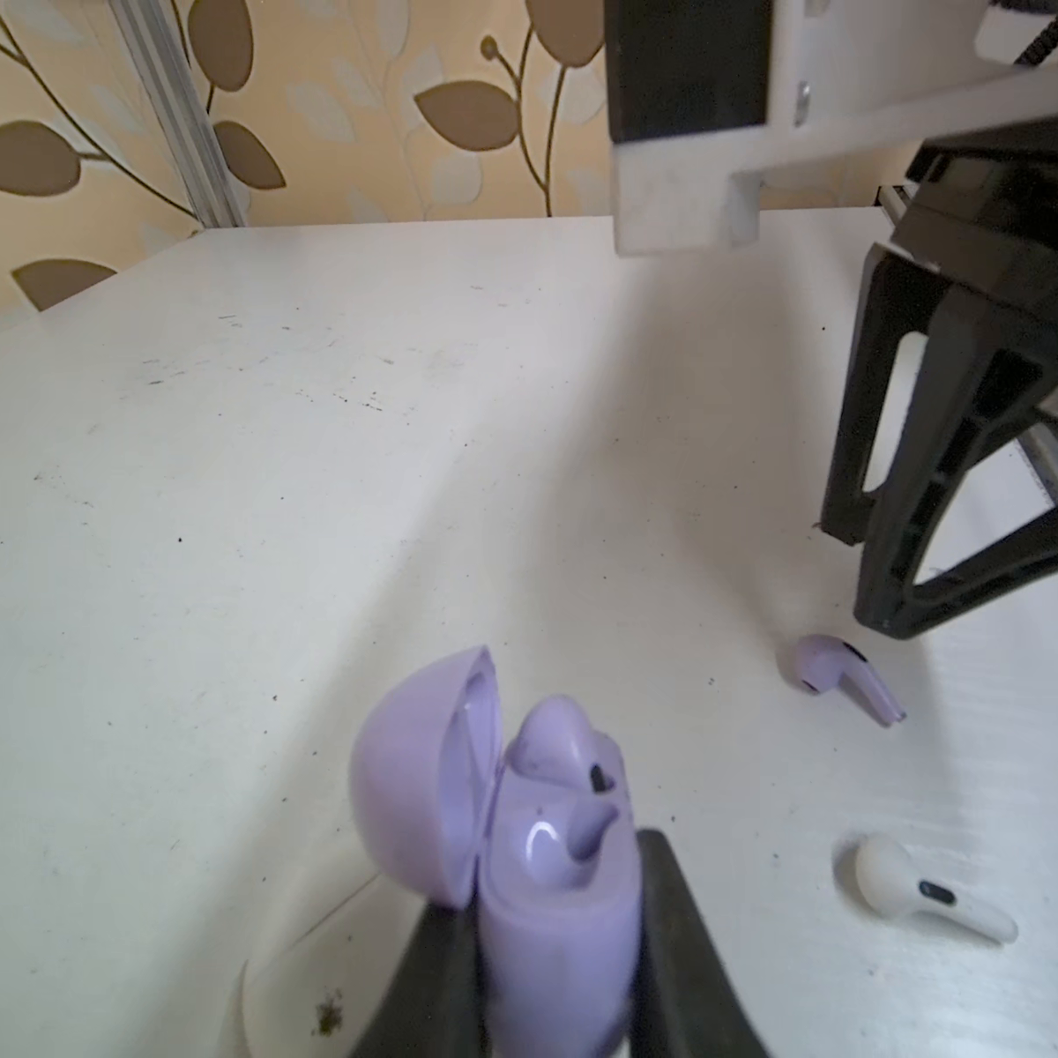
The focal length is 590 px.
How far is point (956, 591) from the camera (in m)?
0.154
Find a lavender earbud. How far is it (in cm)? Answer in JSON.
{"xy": [830, 663], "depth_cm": 17.3}
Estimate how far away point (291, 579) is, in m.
0.235
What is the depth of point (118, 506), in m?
0.282
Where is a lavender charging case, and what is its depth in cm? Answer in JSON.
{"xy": [477, 821], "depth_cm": 8.6}
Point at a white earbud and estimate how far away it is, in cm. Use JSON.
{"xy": [900, 894], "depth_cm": 13.3}
